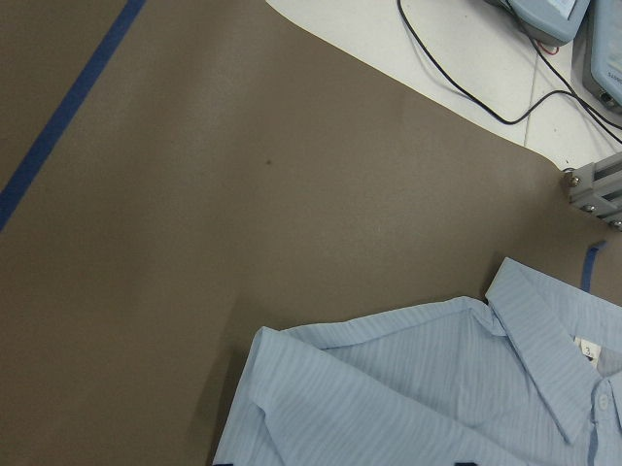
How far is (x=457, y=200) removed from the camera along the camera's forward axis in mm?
348

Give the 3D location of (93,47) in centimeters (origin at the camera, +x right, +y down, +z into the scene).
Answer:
(-13.5, -11.7, 28.0)

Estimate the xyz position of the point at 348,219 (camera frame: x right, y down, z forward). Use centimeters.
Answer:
(2.5, -1.1, 31.0)

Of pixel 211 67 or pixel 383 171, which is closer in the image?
pixel 211 67

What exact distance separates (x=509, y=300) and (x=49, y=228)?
0.306 metres

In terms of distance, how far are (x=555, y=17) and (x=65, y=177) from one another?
2.045ft

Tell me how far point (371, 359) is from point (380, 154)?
0.147 metres

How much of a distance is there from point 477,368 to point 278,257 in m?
0.159

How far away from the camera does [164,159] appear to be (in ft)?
0.907

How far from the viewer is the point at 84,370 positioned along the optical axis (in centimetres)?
23.1

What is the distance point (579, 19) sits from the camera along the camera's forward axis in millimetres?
611

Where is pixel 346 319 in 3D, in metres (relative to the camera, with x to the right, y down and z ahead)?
(0.022, 0.054, 0.290)

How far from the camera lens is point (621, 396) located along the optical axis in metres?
0.349

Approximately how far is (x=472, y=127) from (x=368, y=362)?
0.215 meters

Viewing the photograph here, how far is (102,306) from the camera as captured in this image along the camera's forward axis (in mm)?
242

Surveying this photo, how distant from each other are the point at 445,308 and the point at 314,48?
215 millimetres

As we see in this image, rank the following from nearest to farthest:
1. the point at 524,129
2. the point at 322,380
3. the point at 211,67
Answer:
1. the point at 322,380
2. the point at 211,67
3. the point at 524,129

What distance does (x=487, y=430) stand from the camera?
0.302 metres

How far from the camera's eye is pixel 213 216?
10.91 inches

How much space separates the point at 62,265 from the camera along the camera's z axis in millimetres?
241

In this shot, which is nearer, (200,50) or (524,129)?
(200,50)

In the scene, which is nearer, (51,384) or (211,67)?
(51,384)

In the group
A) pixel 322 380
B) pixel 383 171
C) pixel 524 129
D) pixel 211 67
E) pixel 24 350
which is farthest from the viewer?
pixel 524 129
